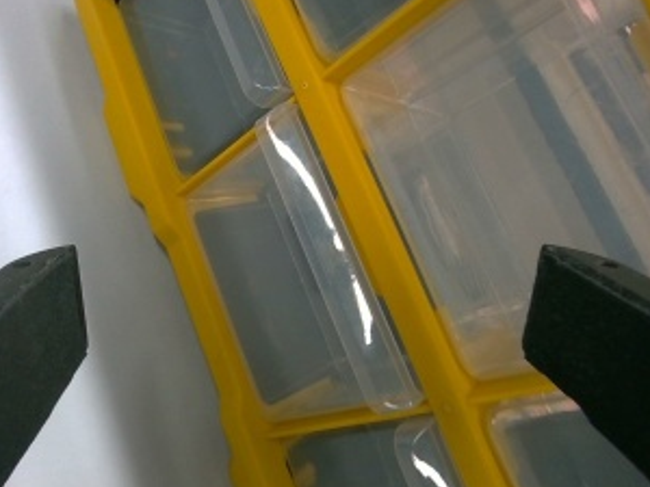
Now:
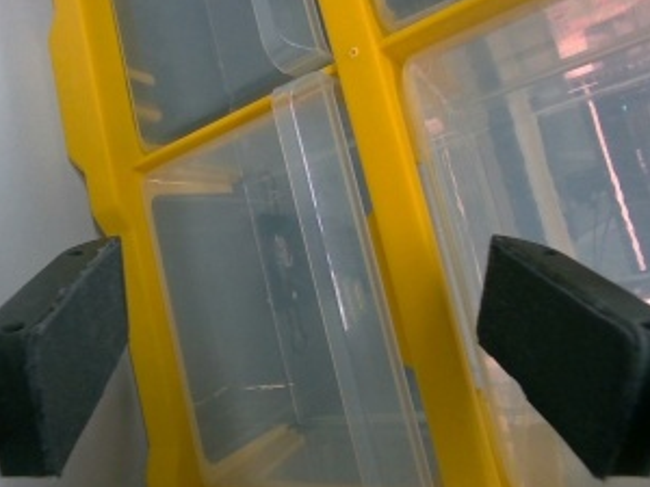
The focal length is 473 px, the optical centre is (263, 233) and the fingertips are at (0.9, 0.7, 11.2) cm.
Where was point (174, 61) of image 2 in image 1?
[199, 108]
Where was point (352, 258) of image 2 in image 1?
[330, 239]
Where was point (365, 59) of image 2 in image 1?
[313, 89]
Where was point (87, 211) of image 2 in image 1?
[149, 231]
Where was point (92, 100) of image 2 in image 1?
[140, 151]
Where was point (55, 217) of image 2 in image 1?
[127, 240]
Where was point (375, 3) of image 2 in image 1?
[313, 43]
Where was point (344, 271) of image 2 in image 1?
[329, 251]
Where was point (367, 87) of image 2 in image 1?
[317, 108]
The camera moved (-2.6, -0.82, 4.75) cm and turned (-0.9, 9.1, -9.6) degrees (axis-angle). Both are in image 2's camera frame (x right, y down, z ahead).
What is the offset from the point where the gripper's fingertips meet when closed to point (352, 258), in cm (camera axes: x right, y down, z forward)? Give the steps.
In image 1: (330, 239)
Lens distortion: small
Corrected for the turn = (330, 239) rotated by (0.9, -9.1, 9.6) degrees = (253, 236)
Disparity in x = 253 − 352 = -99 px
Pixels from centre = 253 − 263 = -10 px
Depth = (focal length × move right − pixels from centre × move ahead) ÷ disparity = (473 × (-2.6) − (-10) × 4.75) ÷ (-99) = (-1229.8 − (-47.5)) ÷ (-99) = -1182.3 ÷ (-99) = 11.9 cm
Right of the camera = (x − centre x) × depth ÷ focal length = (352 − 263) × 11.9 ÷ 473 = 2.2 cm
Down from the camera = (y − centre y) × depth ÷ focal length = (258 − 233) × 11.9 ÷ 473 = 0.6 cm
From the fingertips = (right, down, depth) − fingertips = (2.2, 0.6, 11.9) − (0.9, 0.7, 11.2) = (1.3, -0.1, 0.7) cm
Is that point where the fingertips would close? maybe
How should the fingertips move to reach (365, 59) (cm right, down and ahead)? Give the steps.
In image 1: (313, 89)
Lens distortion: small
Corrected for the turn = (313, 89) rotated by (0.9, -9.1, 9.6) degrees = (262, 86)
Disparity in x = 262 − 365 = -103 px
Pixels from centre = 262 − 263 = -1 px
Depth = (focal length × move right − pixels from centre × move ahead) ÷ disparity = (473 × (-2.6) − (-1) × 4.75) ÷ (-103) = (-1229.8 − (-4.75)) ÷ (-103) = -1225.05 ÷ (-103) = 11.9 cm
Right of the camera = (x − centre x) × depth ÷ focal length = (365 − 263) × 11.9 ÷ 473 = 2.6 cm
Down from the camera = (y − centre y) × depth ÷ focal length = (59 − 233) × 11.9 ÷ 473 = -4.4 cm
From the fingertips = (right, down, depth) − fingertips = (2.6, -4.4, 11.9) − (0.9, 0.7, 11.2) = (1.7, -5.1, 0.7) cm
Is that point where the fingertips would close? no
